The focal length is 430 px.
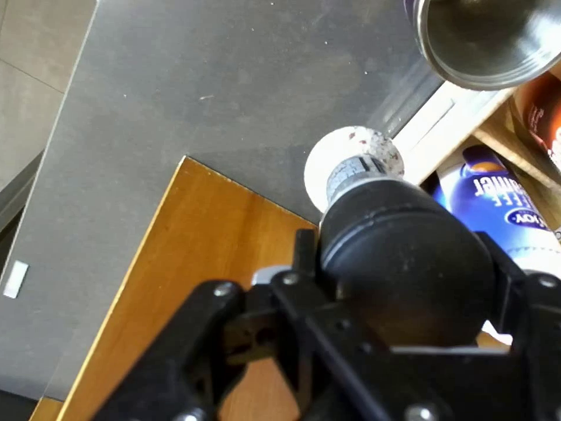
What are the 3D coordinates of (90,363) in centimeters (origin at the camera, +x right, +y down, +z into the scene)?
(-11.1, 9.0, 26.3)

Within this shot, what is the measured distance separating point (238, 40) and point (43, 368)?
25.43 inches

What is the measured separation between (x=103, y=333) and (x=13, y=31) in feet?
4.504

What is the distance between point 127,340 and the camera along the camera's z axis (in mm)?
283

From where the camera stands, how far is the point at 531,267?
25.6 cm

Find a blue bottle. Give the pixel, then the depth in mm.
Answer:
(494, 203), 304 mm

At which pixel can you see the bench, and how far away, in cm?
[222, 106], 41.6 cm

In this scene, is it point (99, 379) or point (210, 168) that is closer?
point (99, 379)

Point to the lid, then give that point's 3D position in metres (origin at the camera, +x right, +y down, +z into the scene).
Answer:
(403, 233), at (0.037, 0.007, 0.125)

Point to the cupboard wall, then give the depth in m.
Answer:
(209, 233), 0.393 m

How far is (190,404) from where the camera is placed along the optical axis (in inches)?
3.20

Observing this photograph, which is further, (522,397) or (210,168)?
(210,168)

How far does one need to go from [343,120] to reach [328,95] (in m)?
0.030

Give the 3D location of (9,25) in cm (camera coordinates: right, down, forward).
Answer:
(-77.9, -53.6, 131.2)

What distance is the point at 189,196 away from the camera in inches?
16.26

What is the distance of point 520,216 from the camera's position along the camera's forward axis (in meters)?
0.289

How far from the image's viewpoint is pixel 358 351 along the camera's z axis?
0.280 feet

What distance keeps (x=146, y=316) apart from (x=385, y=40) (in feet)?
0.955

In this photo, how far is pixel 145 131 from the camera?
1.447ft

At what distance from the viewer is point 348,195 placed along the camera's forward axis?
0.525 feet

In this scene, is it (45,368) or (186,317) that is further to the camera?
(45,368)
